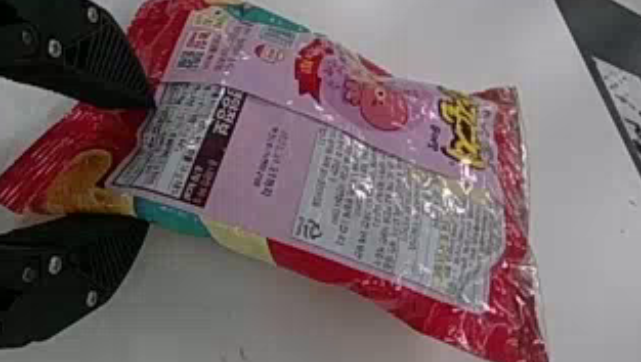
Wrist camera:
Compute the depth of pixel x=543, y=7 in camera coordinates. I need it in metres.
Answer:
0.538 metres
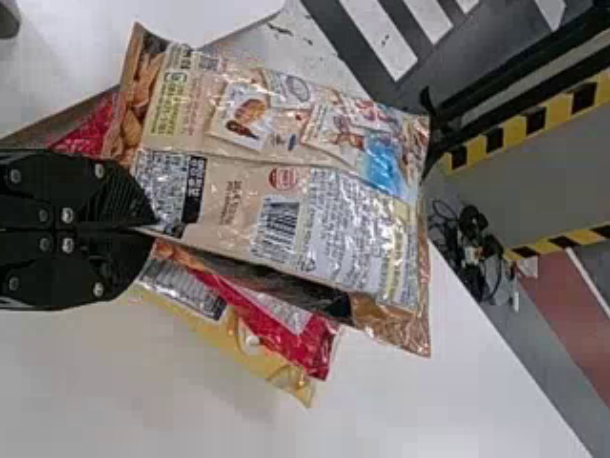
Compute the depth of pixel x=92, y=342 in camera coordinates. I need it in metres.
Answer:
0.336 metres
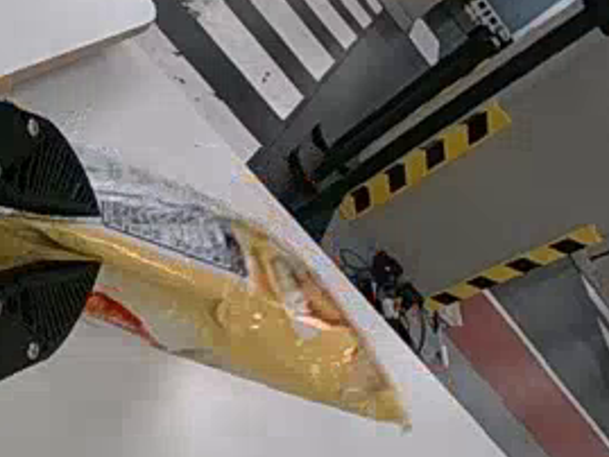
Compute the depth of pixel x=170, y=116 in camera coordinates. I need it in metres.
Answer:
0.499 metres
